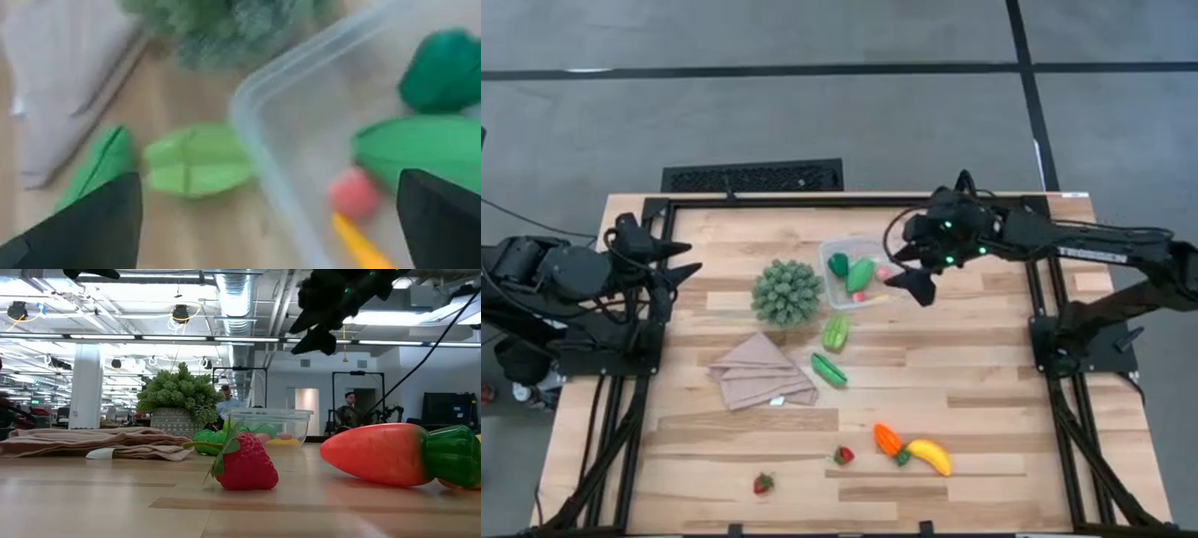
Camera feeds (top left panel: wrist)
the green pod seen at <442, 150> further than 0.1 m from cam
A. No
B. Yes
B
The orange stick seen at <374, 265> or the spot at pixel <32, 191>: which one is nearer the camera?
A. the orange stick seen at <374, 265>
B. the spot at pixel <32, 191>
A
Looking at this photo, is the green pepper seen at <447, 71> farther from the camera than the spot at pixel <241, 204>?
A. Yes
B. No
B
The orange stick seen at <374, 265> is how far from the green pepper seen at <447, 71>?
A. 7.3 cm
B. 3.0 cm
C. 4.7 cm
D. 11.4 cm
D
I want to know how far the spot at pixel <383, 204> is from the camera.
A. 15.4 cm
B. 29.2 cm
B
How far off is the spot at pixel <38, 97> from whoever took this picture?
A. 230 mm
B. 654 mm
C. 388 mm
C
